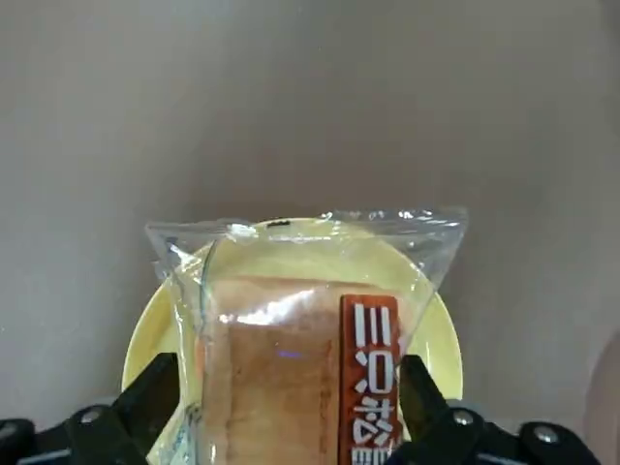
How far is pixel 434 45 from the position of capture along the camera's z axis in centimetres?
23.4

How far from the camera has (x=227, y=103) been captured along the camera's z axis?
220 mm

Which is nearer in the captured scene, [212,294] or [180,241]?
[212,294]

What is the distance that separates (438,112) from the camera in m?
0.234

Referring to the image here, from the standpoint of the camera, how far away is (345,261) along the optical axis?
20.7 centimetres

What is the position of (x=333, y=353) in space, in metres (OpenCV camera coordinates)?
(0.007, 0.039, 0.128)

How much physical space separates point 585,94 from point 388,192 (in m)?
0.149

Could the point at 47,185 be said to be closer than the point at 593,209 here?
Yes

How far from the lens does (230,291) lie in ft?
0.440

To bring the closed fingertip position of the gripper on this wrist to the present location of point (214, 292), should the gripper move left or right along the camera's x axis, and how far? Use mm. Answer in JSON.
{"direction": "left", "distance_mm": 27}

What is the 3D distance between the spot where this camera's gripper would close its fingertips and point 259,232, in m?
0.076

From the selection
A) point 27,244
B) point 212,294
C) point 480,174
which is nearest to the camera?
point 212,294

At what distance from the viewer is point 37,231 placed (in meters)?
0.208

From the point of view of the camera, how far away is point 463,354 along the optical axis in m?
0.234

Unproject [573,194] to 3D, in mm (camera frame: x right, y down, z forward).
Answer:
(171, -29, 243)

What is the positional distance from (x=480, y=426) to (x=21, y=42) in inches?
11.04

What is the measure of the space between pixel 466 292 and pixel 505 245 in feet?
0.129

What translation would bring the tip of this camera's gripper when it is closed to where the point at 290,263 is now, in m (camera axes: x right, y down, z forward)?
(-0.003, -0.037, 0.047)

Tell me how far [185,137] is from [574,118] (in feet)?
0.812

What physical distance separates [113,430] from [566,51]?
31.2cm

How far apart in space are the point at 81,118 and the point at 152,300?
11.2cm

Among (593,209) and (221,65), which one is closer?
(221,65)

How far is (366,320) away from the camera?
5.13 inches

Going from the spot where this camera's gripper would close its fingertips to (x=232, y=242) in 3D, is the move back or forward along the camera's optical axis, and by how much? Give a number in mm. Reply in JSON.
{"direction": "forward", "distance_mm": 48}

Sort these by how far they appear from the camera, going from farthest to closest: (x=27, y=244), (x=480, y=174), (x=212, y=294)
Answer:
(x=480, y=174) > (x=27, y=244) > (x=212, y=294)

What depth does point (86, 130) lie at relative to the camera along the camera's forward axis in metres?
0.211

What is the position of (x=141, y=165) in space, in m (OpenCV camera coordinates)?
(-0.097, -0.042, 0.214)
